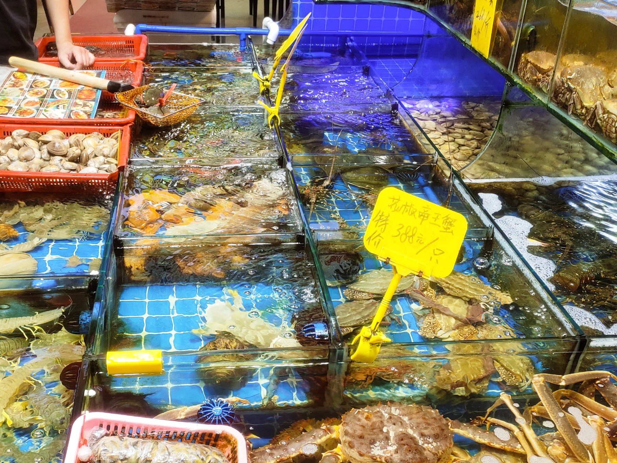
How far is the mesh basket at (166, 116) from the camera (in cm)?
182.4
